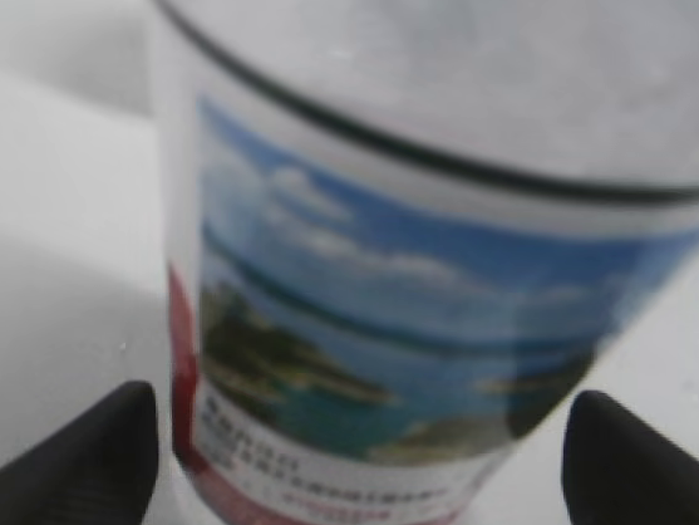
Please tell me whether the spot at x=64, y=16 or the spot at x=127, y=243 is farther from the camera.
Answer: Probably the spot at x=64, y=16.
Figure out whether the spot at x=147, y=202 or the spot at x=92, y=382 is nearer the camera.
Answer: It's the spot at x=92, y=382.
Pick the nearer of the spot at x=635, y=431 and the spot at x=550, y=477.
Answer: The spot at x=635, y=431 is closer to the camera.
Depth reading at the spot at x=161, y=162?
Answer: 8.4 inches.
